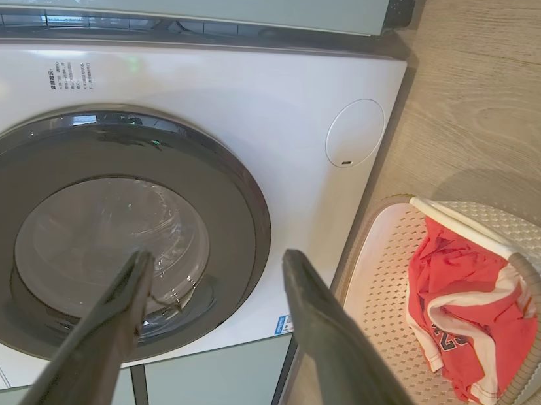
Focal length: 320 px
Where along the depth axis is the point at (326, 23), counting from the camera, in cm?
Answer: Approx. 46 cm
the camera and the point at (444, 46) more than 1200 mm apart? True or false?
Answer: False
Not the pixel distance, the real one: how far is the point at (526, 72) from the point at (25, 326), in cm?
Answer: Approx. 78 cm
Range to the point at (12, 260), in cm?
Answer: Approx. 41 cm
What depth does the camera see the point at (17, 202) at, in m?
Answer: Approx. 0.37 m
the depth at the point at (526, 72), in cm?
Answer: Approx. 42 cm
